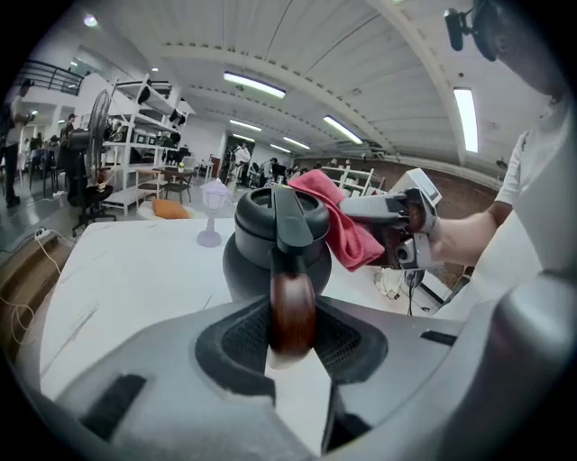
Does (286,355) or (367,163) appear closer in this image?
(286,355)

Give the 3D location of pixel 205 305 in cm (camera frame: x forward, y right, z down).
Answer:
(21.3, -15.7, 14.5)

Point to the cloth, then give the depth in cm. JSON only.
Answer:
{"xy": [347, 229], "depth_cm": 15.4}

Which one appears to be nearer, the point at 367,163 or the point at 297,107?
the point at 297,107

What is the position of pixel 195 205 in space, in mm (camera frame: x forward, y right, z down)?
(2507, -1949, -489)

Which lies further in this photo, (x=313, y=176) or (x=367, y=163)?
(x=367, y=163)

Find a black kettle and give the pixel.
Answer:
[257,247]

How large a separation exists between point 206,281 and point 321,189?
0.970 feet

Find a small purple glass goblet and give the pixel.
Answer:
(213, 205)

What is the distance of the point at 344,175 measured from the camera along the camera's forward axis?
13.715 feet

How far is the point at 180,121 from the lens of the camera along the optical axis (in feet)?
6.92

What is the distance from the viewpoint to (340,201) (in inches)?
6.57

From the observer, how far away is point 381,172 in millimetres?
3512

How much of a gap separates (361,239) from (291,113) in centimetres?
479.1

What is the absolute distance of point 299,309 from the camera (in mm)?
77

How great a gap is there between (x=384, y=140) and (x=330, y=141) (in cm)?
218.9

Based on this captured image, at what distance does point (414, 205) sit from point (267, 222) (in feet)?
0.65

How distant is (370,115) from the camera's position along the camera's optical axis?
2.19 m

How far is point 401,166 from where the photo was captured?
2.94 meters

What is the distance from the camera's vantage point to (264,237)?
10.6cm
